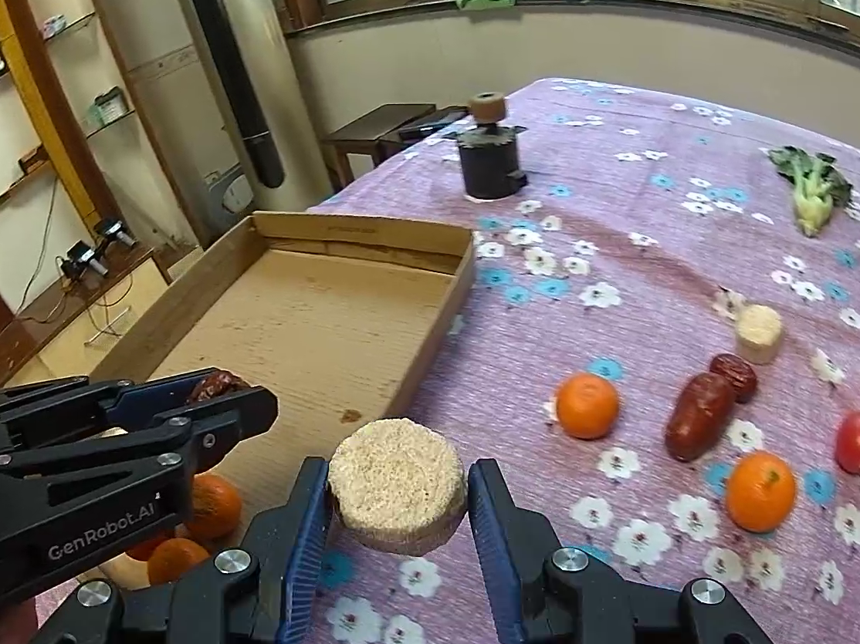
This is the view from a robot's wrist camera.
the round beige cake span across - 30 mm
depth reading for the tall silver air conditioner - 1516 mm
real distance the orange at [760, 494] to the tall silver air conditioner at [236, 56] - 1972 mm
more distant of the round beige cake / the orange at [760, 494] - the orange
